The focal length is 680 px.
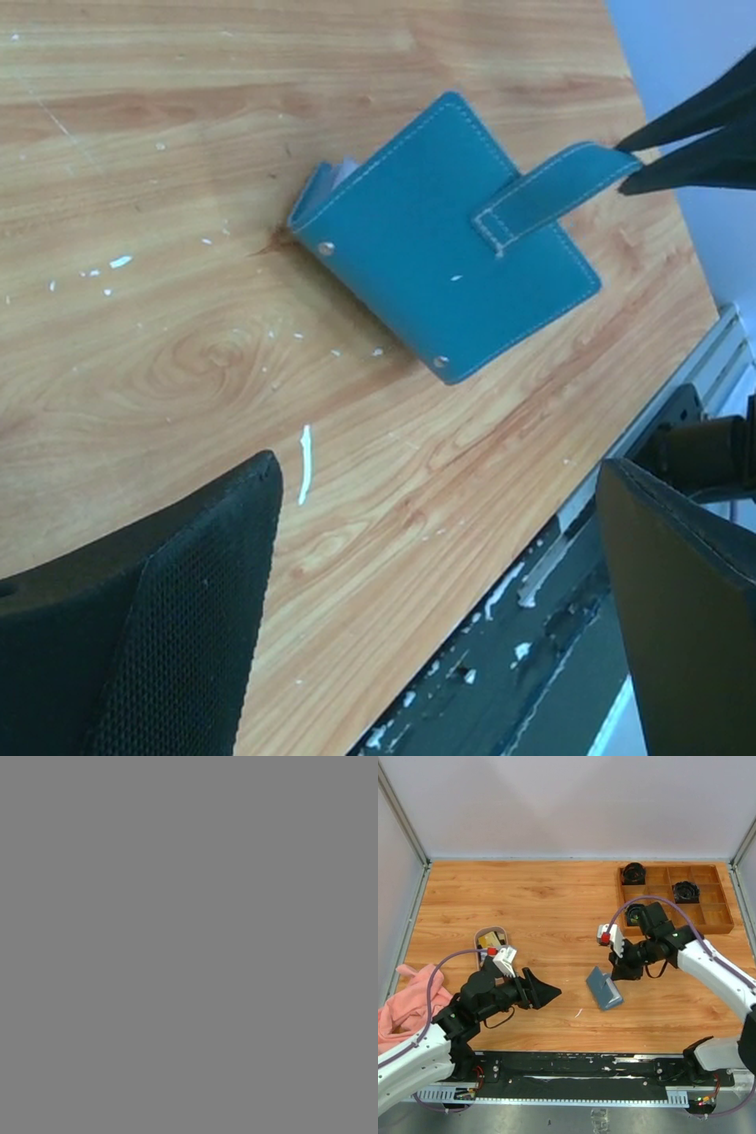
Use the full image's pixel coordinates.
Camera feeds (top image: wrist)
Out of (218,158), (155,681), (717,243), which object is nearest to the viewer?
(155,681)

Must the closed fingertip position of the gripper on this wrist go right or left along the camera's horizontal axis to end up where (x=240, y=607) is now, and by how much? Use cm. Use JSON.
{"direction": "left", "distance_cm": 3.8}

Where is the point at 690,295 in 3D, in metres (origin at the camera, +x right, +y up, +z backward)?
(0.306, 0.081, -0.637)

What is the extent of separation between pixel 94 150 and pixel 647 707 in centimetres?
25.3

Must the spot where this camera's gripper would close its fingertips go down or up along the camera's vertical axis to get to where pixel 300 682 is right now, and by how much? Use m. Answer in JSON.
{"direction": "down", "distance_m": 0.100}

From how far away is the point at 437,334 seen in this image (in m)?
0.295

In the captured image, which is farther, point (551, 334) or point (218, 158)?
point (551, 334)

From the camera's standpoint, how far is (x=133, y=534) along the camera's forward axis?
103 mm

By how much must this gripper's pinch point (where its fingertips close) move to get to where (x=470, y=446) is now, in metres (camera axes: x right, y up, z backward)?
(0.037, -0.017, -0.218)

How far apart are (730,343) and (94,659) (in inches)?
29.31

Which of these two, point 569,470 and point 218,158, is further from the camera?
point 569,470

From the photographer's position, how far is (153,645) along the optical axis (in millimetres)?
87

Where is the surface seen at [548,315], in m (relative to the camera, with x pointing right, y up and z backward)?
(0.073, 0.026, -0.284)

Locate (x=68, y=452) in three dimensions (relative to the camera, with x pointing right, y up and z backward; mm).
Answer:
(-100, -25, -231)

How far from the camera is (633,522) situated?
0.391 ft

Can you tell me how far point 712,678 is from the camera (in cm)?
8.3

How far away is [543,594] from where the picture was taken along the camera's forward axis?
1.256 feet

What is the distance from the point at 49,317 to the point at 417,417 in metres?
0.173

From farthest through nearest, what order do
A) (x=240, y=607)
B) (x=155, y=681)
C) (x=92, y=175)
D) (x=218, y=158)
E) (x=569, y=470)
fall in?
1. (x=569, y=470)
2. (x=218, y=158)
3. (x=92, y=175)
4. (x=240, y=607)
5. (x=155, y=681)

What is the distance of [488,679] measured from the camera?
33.8cm

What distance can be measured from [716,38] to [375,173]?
0.576 metres

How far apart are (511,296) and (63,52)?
19.1 centimetres

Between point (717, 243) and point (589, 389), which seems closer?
point (589, 389)

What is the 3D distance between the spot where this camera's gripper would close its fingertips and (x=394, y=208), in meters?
0.147

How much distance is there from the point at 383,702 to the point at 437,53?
370 millimetres

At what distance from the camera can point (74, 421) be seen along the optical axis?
0.234m

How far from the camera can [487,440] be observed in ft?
1.240
